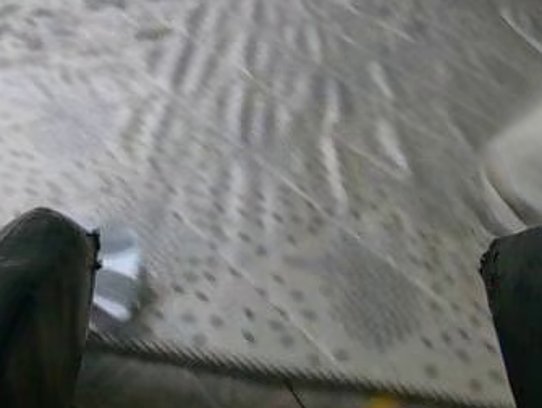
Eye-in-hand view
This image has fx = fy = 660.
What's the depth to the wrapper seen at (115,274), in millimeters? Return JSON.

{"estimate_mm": 354}

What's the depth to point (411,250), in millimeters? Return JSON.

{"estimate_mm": 481}

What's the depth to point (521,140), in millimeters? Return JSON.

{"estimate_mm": 500}

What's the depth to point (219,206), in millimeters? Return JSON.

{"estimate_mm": 473}

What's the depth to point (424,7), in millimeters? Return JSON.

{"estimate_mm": 957}

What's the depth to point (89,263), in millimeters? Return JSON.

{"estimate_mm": 97}

